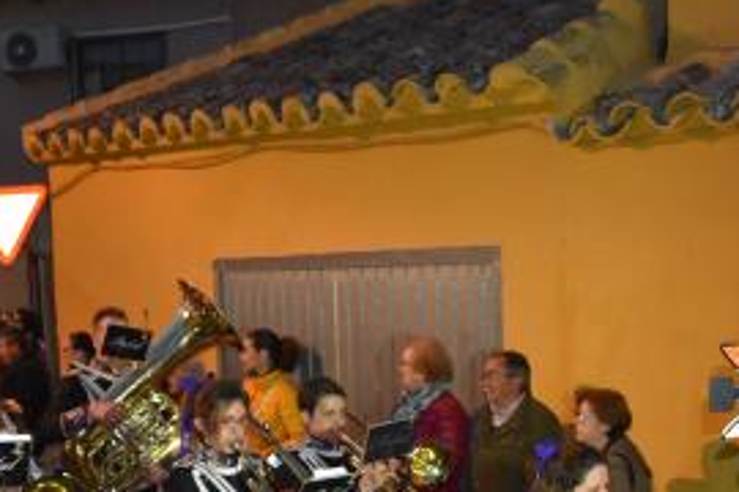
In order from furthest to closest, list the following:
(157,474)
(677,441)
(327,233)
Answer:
1. (327,233)
2. (677,441)
3. (157,474)

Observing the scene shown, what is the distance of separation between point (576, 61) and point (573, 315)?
63.5 inches

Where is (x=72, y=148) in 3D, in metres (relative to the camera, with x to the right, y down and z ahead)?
(-2.52, -0.83, 12.24)

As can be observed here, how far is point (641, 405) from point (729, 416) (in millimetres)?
565

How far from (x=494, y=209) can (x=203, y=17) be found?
13507 mm

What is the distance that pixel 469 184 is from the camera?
9.87 m

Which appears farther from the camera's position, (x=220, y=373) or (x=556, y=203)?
(x=220, y=373)

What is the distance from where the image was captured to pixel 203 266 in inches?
453

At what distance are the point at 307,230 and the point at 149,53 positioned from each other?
12775mm

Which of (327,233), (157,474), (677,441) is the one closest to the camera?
(157,474)

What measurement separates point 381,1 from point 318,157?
12.4 ft

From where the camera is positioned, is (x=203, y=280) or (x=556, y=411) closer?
(x=556, y=411)

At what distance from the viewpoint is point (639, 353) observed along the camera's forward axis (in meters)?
9.13

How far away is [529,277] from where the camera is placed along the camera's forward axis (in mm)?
9626

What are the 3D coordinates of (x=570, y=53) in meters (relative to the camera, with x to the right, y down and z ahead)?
(1.27, -1.21, 9.37)

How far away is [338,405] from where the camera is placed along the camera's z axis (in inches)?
285

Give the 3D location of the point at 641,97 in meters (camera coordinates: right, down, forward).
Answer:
(1.66, -0.91, 9.10)

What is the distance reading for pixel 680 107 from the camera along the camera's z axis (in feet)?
28.7

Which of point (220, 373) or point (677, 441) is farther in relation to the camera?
point (220, 373)

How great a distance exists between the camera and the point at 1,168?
2444 cm

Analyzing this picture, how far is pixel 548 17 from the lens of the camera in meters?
11.1

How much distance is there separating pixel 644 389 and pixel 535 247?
1.19 m

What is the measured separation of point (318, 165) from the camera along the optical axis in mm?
10701
